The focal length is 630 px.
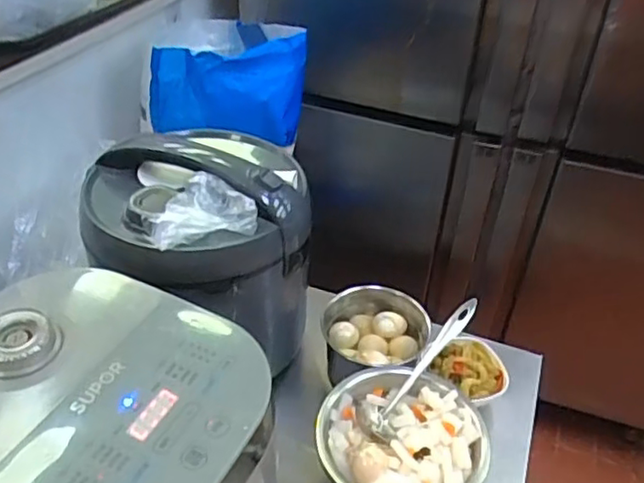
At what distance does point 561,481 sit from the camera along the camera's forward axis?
1613mm

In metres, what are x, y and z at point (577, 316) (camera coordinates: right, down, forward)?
(0.709, 0.209, 1.724)

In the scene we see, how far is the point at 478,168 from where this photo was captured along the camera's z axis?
131.9cm

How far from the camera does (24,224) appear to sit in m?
0.868

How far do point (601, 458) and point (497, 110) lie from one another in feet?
3.155

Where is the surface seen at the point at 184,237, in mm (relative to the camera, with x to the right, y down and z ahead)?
(-142, -4, 648)

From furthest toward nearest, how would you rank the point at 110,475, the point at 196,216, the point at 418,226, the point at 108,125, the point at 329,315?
the point at 418,226, the point at 108,125, the point at 329,315, the point at 196,216, the point at 110,475

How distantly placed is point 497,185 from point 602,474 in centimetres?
84.1

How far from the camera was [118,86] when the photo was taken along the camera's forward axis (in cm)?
103.6

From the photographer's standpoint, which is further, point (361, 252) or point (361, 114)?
point (361, 252)

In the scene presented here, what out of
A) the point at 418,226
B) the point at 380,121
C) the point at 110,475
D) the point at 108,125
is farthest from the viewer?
the point at 418,226

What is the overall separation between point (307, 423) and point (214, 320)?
30.7 cm

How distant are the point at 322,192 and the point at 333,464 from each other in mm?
1031

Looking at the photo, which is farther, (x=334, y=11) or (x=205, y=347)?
(x=334, y=11)

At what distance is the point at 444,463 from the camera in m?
0.676

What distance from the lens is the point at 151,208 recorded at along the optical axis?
67.2cm

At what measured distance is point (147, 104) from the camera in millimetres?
985

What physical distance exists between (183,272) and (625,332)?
1.457m

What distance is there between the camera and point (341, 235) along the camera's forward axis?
1919 mm

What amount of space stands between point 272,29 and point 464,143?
17.86 inches

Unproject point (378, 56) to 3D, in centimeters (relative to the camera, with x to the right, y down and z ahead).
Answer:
(14.3, -47.1, 159.0)

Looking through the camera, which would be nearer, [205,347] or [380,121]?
[205,347]

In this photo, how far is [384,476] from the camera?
0.650 metres
